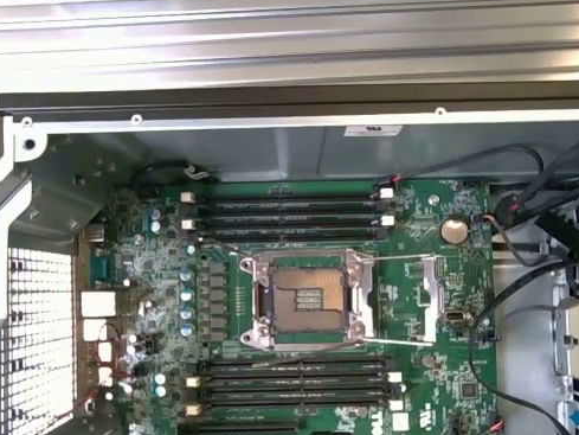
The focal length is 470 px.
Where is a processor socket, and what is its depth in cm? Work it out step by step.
Pixel: (311, 293)
Opposite edges: (253, 300), (368, 299)
Apparent size = √((368 - 253)² + (300 - 299)²) = 115 px
Real size ≈ 8.7 cm
Distance from the camera = focal length · real size / apparent size = 470 · 8.7 / 115 = 35.6 cm
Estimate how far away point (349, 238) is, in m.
0.36
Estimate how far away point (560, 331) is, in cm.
28.2
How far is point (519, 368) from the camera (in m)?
0.37
